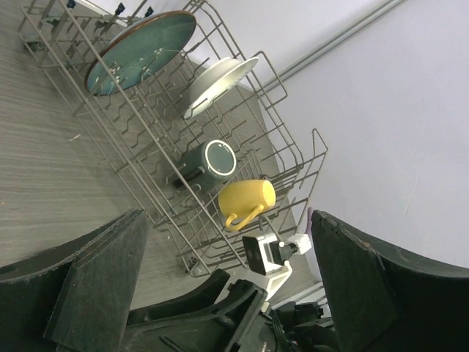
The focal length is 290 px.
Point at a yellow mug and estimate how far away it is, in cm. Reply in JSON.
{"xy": [243, 199], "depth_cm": 58.3}
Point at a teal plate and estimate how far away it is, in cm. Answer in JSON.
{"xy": [149, 43], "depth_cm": 48.4}
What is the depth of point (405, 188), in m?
0.794
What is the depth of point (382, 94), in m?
0.854
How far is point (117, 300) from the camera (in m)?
0.109
